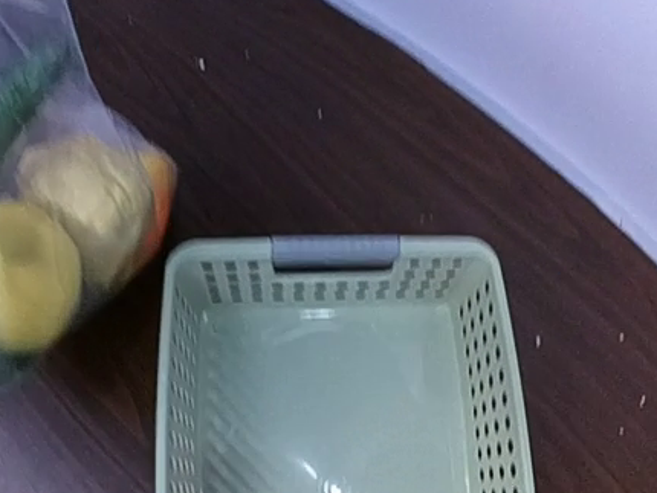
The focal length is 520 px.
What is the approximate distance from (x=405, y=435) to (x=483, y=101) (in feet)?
1.166

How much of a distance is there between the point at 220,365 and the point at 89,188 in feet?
0.545

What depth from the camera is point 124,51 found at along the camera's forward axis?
505 mm

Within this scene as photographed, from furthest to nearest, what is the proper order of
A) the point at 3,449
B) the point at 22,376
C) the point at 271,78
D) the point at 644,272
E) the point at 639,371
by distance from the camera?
the point at 271,78 > the point at 644,272 > the point at 639,371 > the point at 22,376 > the point at 3,449

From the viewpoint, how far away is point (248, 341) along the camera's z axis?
368mm

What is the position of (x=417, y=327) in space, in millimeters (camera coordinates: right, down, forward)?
(67, 61, 383)

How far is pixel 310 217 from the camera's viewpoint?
424 mm

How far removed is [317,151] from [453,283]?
177 millimetres

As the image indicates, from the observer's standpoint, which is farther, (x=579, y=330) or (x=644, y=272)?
(x=644, y=272)

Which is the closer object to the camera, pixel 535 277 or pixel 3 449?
pixel 3 449

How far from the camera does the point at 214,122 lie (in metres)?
0.463

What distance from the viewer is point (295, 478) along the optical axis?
1.069 ft

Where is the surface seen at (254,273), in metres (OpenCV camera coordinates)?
(-0.048, 0.018, 0.333)

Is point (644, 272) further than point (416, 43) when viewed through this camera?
No

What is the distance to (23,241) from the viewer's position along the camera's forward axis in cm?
20.4

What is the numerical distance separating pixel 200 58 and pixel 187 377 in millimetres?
337

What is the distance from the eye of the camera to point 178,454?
0.276 meters

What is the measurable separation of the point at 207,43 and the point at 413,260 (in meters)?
0.345

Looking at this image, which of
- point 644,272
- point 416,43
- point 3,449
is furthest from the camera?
point 416,43

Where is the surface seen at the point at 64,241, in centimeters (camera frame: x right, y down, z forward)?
(-12.8, -0.3, 23.0)

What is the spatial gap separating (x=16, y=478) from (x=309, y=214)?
31.2 centimetres

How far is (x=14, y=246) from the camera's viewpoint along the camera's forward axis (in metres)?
0.199

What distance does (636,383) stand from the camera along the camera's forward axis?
14.86 inches
